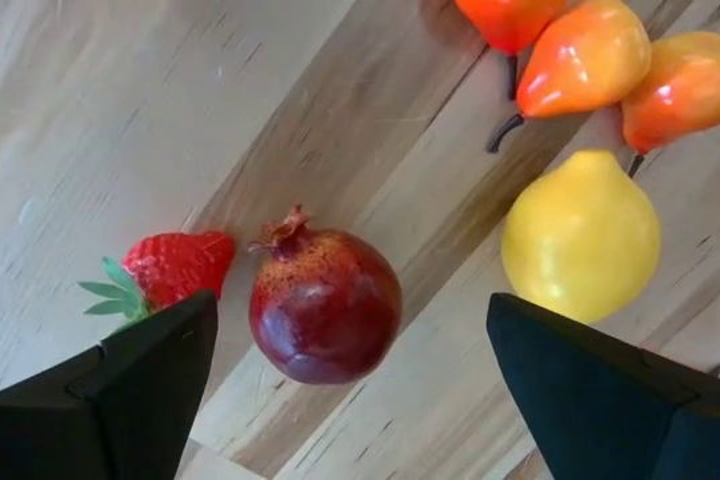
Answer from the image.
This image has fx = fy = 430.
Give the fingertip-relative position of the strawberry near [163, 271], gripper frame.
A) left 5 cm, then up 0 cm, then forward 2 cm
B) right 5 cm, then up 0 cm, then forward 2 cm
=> A
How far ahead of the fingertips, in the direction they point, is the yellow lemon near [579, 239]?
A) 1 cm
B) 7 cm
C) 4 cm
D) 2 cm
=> D
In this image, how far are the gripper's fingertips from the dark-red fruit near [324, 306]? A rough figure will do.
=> 1 cm
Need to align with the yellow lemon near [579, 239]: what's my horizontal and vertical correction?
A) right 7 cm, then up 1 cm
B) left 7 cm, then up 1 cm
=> A
